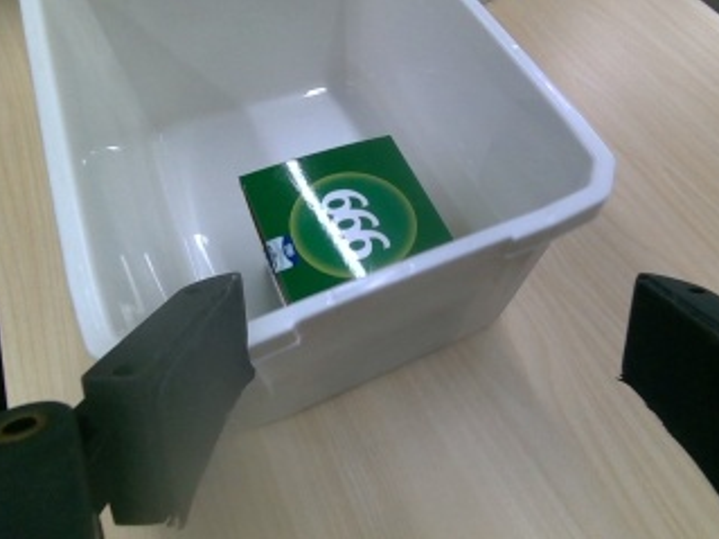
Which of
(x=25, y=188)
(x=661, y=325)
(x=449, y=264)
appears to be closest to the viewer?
(x=661, y=325)

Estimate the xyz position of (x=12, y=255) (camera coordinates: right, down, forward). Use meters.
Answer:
(-0.209, -0.008, 0.310)

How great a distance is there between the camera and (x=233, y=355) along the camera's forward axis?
3.67 inches

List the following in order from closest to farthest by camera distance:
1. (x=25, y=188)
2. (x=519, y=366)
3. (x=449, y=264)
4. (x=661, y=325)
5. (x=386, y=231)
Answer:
(x=661, y=325), (x=449, y=264), (x=386, y=231), (x=519, y=366), (x=25, y=188)

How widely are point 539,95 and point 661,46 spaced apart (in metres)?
0.309

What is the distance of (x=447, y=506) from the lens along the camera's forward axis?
23.2 centimetres

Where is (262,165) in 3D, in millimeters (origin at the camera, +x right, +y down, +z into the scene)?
(-64, -69, 331)

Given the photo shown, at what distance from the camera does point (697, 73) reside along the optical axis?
0.384 metres

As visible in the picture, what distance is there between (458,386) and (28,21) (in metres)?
0.250

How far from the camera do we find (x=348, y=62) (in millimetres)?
353

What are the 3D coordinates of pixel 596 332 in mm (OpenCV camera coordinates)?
(137, 37, 275)

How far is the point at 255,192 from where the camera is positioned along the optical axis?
218mm

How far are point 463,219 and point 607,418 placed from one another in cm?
13.0

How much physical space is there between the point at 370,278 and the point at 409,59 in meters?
0.182

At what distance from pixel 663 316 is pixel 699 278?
25.9 centimetres

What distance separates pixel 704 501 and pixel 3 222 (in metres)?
0.430

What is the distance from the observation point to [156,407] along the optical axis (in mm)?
68

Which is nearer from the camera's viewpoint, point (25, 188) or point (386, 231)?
point (386, 231)

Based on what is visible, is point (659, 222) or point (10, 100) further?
point (10, 100)

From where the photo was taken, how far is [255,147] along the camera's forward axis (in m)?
0.338

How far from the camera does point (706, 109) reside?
364 mm

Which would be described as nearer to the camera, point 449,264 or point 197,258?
point 449,264

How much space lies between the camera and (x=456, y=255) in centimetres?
15.0
